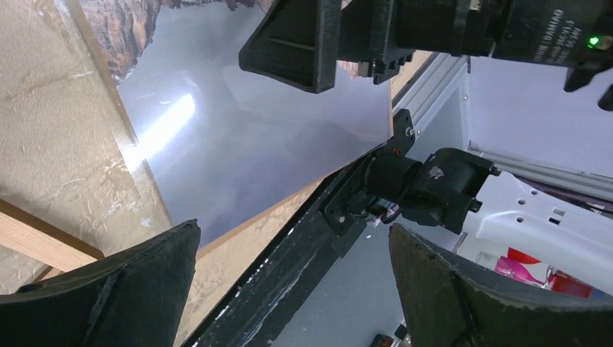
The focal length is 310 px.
lateral correction for the wooden strip at 30,236:
Left
jaw tips to the wooden strip at 30,236 forward along the gripper's axis:
1 centimetre
